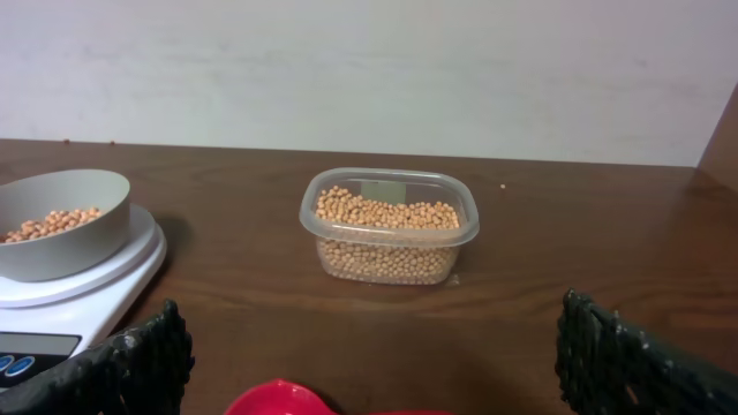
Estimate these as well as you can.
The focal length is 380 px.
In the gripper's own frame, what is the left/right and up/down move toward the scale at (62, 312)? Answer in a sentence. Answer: Shift 233 mm to the left and 122 mm down.
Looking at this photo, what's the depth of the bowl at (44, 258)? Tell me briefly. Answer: Estimated at 271 mm.
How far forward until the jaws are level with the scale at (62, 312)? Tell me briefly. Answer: 151 mm or so.
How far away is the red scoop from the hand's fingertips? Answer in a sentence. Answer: It measures 162 mm.
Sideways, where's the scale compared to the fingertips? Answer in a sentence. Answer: My estimate is 233 mm to the left.
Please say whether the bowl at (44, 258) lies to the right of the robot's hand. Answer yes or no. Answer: No
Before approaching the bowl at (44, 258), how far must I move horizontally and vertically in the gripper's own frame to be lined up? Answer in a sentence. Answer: To center the bowl at (44, 258) on the tool axis, the gripper moves 235 mm to the left and 77 mm down.
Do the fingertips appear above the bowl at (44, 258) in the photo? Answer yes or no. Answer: No.
